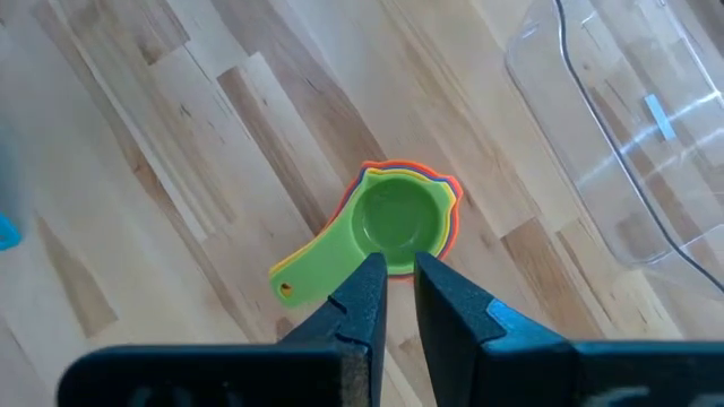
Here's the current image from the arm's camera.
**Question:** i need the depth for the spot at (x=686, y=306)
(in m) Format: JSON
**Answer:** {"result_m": 0.316}

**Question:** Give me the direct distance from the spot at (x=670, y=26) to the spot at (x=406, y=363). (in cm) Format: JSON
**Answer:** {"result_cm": 37.4}

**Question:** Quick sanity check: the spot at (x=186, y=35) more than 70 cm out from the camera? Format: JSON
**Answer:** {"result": false}

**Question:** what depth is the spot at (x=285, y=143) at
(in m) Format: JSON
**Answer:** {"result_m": 0.316}

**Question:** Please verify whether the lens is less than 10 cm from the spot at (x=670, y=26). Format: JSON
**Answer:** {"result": false}

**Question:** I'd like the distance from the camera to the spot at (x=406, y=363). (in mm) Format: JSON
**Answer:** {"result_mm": 315}

